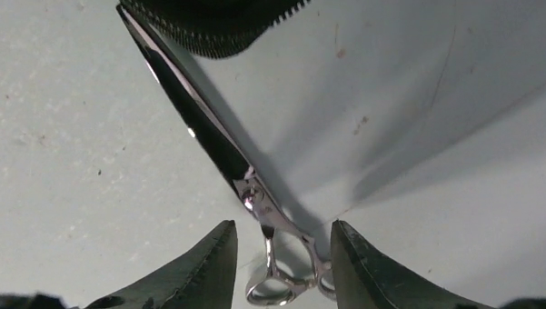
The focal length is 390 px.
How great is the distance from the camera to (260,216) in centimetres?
15.5

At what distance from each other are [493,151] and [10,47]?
6.26 inches

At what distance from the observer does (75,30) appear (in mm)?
111

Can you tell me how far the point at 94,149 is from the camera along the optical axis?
5.32 inches

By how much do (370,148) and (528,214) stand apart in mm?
81

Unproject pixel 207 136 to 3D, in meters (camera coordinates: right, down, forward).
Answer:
(-0.021, -0.006, 0.130)

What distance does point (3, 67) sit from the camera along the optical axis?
117 millimetres

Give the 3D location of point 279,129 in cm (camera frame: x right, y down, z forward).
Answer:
(0.2, -0.8, 13.2)

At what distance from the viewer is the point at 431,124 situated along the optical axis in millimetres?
132

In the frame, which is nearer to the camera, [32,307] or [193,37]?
[32,307]

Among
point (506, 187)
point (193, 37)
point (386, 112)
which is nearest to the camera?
point (193, 37)

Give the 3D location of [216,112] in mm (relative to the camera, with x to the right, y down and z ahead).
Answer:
(-18, -13, 128)

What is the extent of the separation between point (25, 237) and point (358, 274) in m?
0.14

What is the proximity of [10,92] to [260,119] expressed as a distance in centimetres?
7.7

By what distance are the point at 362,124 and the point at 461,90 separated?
3.3cm

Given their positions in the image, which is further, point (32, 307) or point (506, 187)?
point (506, 187)

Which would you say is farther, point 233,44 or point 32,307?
point 233,44

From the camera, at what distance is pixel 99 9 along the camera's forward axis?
10.8 centimetres

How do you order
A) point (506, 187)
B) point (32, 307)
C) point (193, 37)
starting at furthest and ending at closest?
point (506, 187) → point (193, 37) → point (32, 307)

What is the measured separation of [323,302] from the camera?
195 millimetres

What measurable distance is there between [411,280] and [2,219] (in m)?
0.15

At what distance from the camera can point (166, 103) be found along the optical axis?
12.5 centimetres

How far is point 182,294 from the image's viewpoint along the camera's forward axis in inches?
3.00
